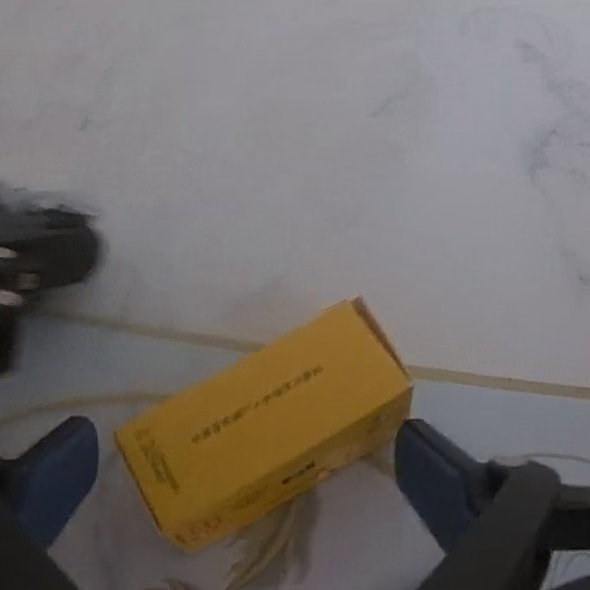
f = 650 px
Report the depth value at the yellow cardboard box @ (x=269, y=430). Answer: 15.2 centimeters
